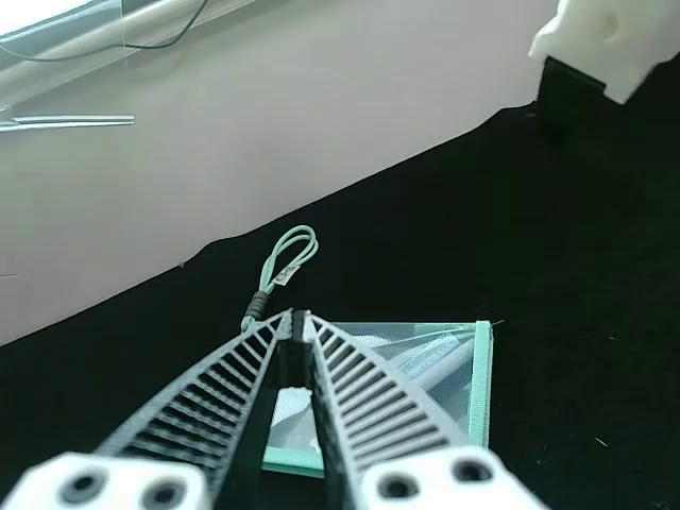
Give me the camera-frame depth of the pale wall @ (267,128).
610 mm
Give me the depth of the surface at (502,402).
342 mm
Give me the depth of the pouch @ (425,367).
382 mm
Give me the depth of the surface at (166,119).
579 mm
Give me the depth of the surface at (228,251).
619 mm
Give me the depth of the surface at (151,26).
532 mm
